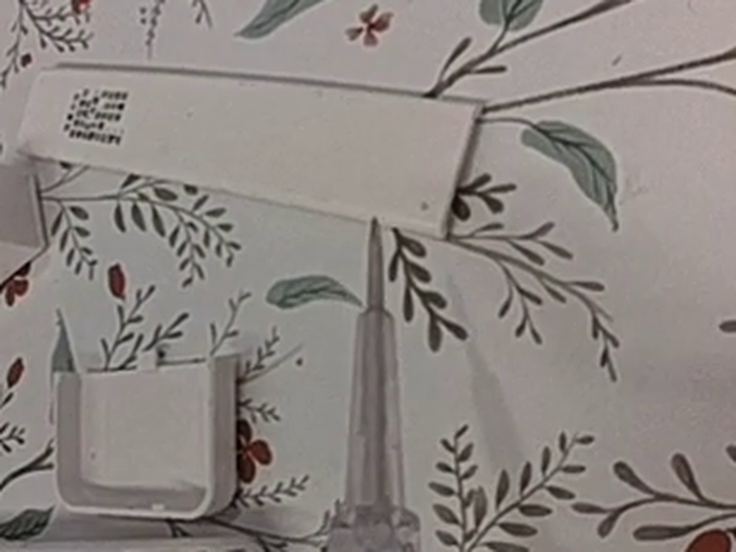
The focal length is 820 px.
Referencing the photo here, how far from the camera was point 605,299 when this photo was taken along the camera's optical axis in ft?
0.480

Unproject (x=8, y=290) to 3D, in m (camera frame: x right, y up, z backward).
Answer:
(-0.110, -0.003, -0.235)

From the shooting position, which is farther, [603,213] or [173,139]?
[173,139]

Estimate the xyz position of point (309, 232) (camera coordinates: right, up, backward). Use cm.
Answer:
(-1.3, 1.0, -18.2)

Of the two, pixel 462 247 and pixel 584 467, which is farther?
pixel 462 247

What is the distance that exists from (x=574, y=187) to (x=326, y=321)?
0.060 m

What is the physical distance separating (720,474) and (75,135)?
0.617ft

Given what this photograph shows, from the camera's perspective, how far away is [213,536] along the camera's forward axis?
0.180 m

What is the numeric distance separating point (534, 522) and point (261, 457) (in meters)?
0.064

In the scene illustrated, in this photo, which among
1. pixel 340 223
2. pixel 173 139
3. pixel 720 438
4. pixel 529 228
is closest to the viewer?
pixel 720 438

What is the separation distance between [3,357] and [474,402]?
15.1cm

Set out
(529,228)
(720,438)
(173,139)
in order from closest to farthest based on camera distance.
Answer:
(720,438) < (529,228) < (173,139)

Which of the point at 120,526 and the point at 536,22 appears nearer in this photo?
the point at 536,22

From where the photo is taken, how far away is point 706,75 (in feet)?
0.474

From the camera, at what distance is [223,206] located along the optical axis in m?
0.196

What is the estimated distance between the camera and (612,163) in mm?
151

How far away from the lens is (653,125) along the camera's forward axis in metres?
0.148

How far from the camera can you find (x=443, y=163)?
0.165 metres

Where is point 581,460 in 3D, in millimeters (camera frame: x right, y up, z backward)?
(39, -33, -143)

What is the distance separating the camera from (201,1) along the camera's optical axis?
0.707 feet

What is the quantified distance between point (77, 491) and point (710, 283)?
159 mm

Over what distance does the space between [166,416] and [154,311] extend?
28 millimetres

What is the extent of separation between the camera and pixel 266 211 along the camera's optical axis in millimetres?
189
